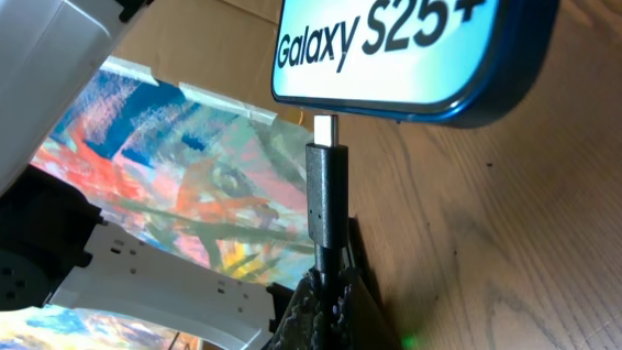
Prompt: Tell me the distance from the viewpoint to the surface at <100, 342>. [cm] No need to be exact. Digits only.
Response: 154

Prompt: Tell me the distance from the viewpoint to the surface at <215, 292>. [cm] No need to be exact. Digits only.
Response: 35

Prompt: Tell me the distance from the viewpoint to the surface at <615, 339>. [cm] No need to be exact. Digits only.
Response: 23

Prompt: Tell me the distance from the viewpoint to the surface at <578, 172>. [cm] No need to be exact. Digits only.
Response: 28

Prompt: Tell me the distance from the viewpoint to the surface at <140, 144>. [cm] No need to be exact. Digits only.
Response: 91

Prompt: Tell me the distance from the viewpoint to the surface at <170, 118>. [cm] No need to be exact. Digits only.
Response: 87

